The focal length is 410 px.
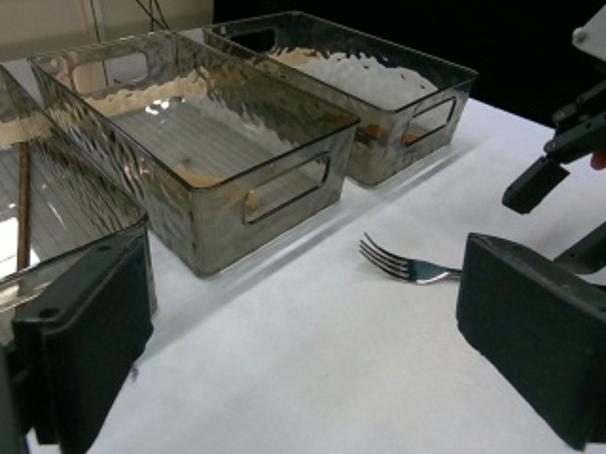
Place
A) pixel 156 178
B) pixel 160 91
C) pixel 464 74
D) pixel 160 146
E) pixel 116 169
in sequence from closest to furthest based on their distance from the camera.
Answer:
pixel 156 178 → pixel 116 169 → pixel 160 146 → pixel 464 74 → pixel 160 91

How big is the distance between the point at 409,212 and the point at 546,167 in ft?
0.349

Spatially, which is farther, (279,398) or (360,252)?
(360,252)

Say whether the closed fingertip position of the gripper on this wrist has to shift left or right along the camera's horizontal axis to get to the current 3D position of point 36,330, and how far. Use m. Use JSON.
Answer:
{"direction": "left", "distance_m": 0.041}

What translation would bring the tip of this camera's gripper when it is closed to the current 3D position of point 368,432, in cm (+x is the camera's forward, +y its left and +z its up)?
(9.9, -3.2, -9.8)

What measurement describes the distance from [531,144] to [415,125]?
17.6cm

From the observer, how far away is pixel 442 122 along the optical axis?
420mm

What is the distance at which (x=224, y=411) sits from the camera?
212 mm

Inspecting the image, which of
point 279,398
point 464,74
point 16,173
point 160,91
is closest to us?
point 279,398

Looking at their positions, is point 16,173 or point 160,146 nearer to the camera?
point 16,173

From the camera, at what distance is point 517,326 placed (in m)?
0.081

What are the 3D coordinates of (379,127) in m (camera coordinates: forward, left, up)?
(0.339, -0.062, 0.081)

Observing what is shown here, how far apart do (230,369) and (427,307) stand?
0.137 meters

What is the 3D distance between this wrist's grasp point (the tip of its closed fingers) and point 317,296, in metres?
0.169

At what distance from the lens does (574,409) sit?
0.230 ft

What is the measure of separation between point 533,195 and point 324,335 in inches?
7.07

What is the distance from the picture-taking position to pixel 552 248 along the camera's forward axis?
0.345 metres

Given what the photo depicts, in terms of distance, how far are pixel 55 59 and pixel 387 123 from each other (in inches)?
11.96

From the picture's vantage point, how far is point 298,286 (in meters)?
0.282

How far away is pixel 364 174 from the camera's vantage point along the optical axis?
14.73 inches

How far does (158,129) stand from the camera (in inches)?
16.52

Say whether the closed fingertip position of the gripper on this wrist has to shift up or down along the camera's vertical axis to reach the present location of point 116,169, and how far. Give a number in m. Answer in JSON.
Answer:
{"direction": "up", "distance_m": 0.051}

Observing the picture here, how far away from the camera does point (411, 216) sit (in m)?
0.356

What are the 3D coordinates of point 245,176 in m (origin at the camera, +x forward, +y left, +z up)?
(0.244, 0.035, 0.030)

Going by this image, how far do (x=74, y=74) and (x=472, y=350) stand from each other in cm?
41.2

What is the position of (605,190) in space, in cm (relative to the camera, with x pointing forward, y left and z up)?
(42.2, -29.4, 3.6)

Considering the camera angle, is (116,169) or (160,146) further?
(160,146)
